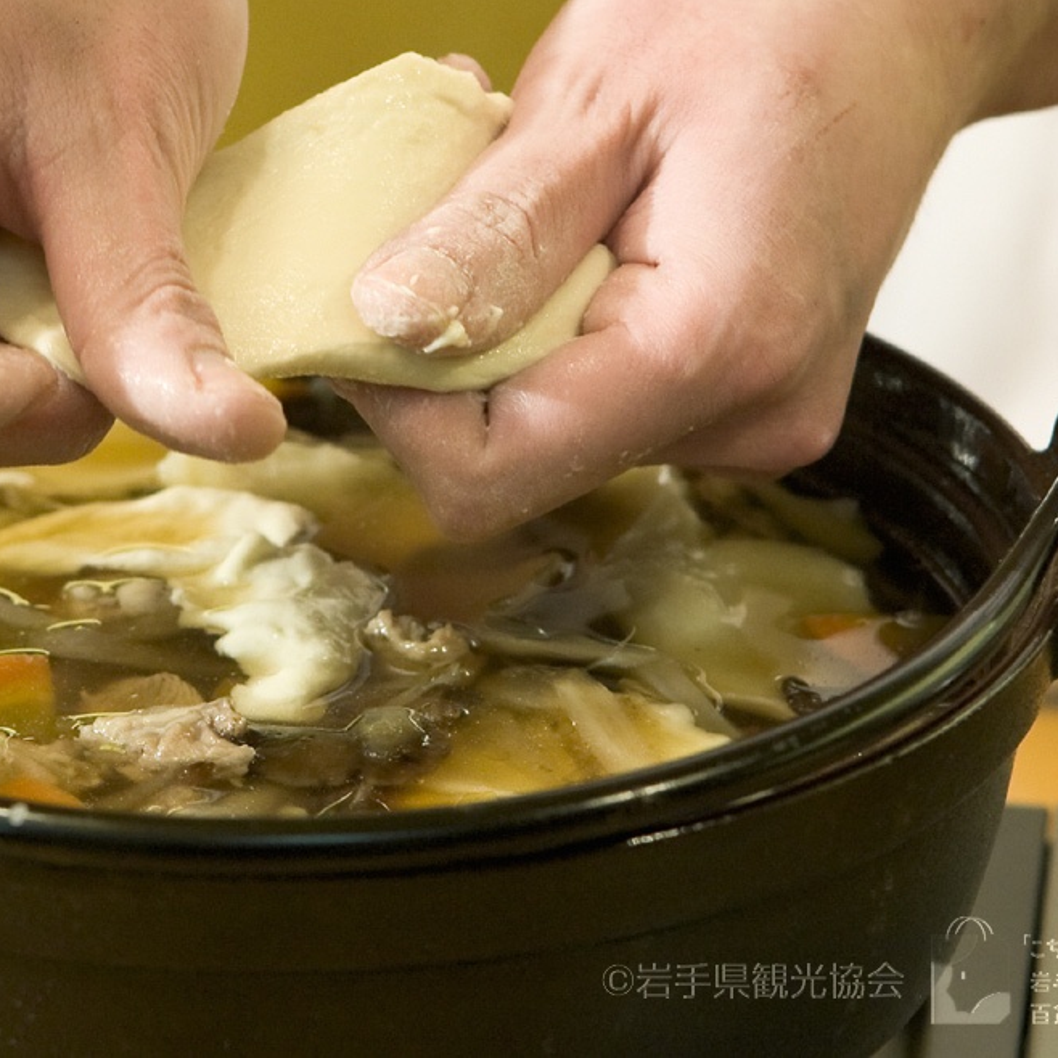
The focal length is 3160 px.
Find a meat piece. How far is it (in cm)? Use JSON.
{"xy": [172, 740], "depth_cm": 51.2}
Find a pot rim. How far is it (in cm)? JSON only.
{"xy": [512, 820], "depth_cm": 43.7}
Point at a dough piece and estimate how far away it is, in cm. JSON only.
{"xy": [320, 233], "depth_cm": 54.9}
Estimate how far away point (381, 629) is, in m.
0.54
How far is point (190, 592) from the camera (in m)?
0.56
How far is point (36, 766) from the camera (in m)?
0.51
